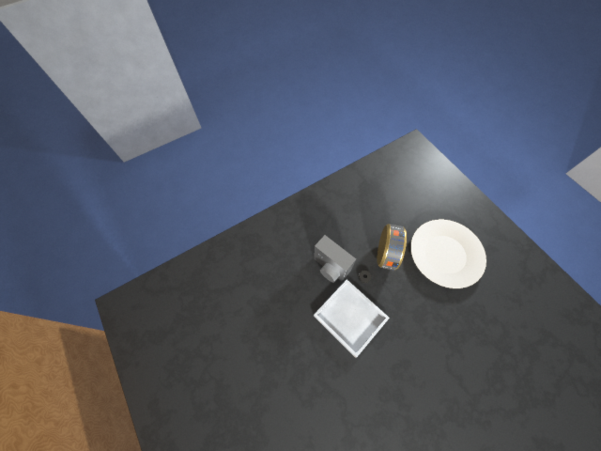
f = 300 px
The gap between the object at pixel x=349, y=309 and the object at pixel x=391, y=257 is 6.0 cm.
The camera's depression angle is 64 deg.
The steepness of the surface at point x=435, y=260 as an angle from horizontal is 1 deg.
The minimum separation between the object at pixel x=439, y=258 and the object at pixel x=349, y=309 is 11.0 cm.
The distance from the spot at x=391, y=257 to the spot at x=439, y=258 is 13.6 cm.
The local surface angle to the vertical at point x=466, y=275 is 69 deg.
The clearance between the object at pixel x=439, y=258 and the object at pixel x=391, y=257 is 2.7 cm.
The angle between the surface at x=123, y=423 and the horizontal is 90 deg.
